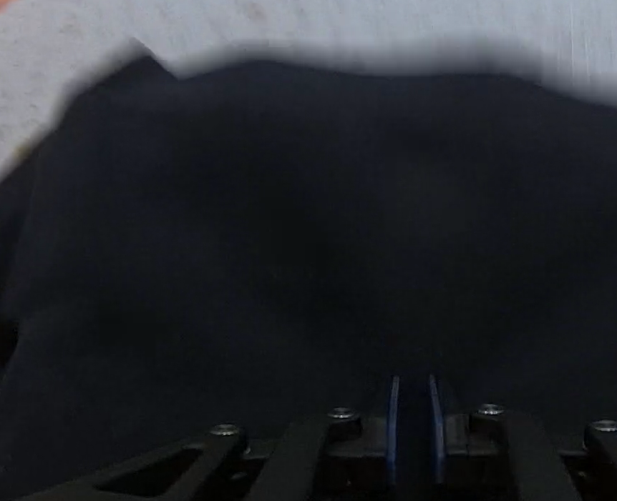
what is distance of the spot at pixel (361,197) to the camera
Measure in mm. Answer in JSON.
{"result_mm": 206}

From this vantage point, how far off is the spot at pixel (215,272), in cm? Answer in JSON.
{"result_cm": 20.4}

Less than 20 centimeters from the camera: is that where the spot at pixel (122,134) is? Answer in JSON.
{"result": false}

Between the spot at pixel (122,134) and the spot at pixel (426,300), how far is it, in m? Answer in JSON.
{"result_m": 0.164}

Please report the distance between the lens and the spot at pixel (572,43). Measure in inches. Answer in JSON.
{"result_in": 15.0}

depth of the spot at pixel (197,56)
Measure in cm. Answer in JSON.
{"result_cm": 44.4}

